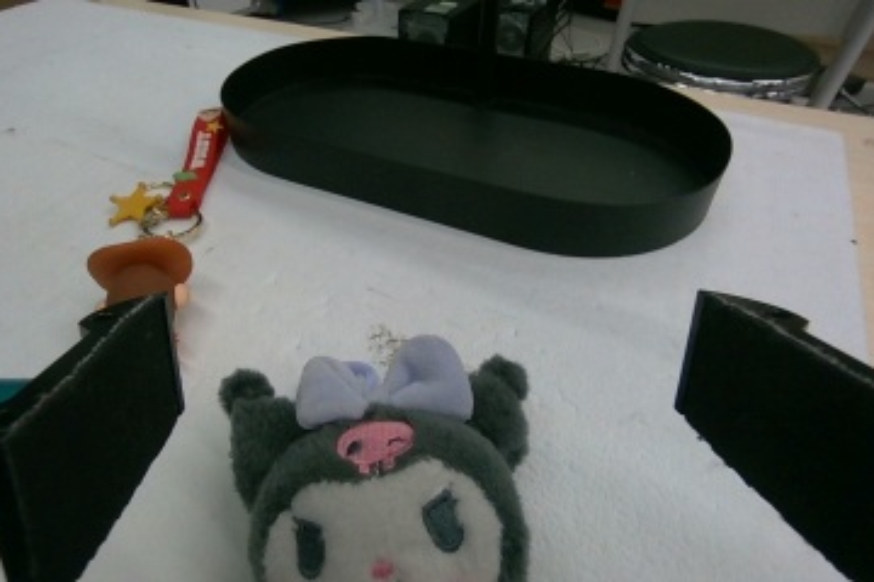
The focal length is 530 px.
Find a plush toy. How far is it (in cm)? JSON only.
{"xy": [372, 466], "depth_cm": 11.5}
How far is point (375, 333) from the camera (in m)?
0.213
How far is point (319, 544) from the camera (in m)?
0.107
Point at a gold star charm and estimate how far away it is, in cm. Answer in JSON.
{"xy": [137, 202], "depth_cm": 28.5}
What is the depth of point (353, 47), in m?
0.388
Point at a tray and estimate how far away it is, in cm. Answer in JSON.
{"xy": [559, 158], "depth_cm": 30.5}
